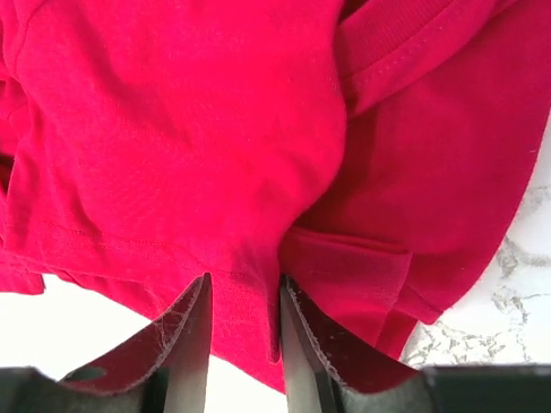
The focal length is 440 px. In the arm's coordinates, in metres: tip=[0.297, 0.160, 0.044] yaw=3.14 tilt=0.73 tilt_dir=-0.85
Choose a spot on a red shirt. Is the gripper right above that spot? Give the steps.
Red shirt: at (128, 126)
Going straight down, the gripper lands at: (257, 277)
Error right in the image ≈ -0.052 m
Error up in the image ≈ 0.050 m
Image right, in the arm's axes = (cos(yaw), sin(yaw)) = (cos(3.14), sin(3.14)) = (-1.000, 0.002)
Image up, in the arm's axes = (-sin(yaw), cos(yaw)) = (-0.002, -1.000)
Move = error right · image right + error up · image up = -0.052 · (-1.000, 0.002) + 0.050 · (-0.002, -1.000) = (0.052, -0.050) m
Goal = tip + move = (0.297, 0.160) + (0.052, -0.050) = (0.349, 0.110) m
Distance to move = √(0.052² + (-0.050)²) = 0.072 m
Lined up (within 0.02 m)? 0.072 ≥ 0.02, so no
